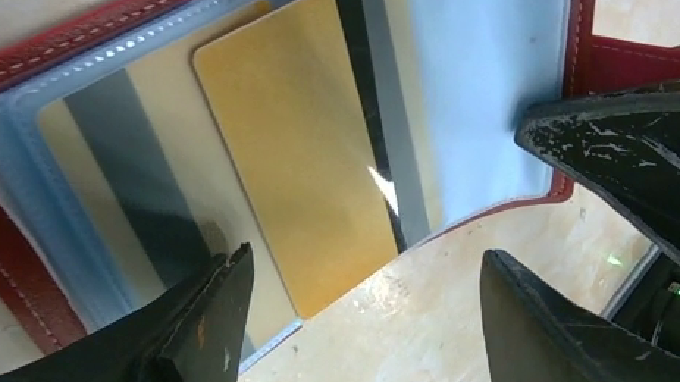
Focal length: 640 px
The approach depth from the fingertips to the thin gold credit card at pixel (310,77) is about 3.2 cm.
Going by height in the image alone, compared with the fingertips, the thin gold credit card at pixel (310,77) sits higher.
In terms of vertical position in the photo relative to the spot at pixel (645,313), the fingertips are further up.
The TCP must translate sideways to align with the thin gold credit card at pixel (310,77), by 1.2 cm left.
